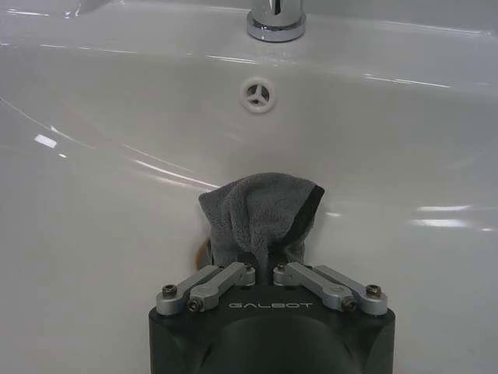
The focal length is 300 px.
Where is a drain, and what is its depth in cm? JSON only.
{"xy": [258, 97], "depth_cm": 23.1}
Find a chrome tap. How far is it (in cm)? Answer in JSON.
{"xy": [277, 21], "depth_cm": 23.3}
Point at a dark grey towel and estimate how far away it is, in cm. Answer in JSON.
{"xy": [260, 214], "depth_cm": 18.8}
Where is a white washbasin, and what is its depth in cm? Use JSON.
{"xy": [123, 89], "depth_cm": 25.2}
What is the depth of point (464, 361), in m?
0.188
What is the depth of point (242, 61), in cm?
22.3
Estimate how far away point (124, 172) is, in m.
0.281
